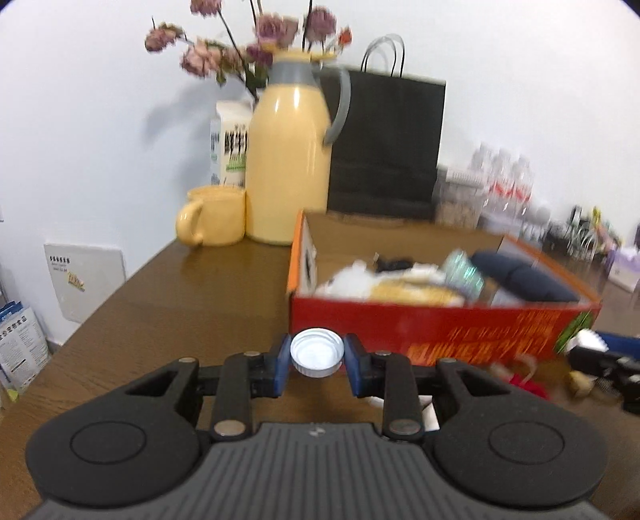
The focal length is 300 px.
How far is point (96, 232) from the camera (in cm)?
74.7
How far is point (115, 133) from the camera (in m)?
0.628
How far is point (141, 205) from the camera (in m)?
0.714
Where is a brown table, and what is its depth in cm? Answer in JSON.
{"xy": [192, 304], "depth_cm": 29.6}
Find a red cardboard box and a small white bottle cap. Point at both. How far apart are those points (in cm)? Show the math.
Red cardboard box: pixel (440, 330), depth ≈ 20.3 cm
Small white bottle cap: pixel (316, 350), depth ≈ 13.5 cm
Gap in the image plane ≈ 9.1 cm
Depth gap = 20.3 - 13.5 = 6.8 cm
Straight-line distance = √(gap in the image plane² + depth gap²) = √(9.1² + 6.8²) = 11.4 cm
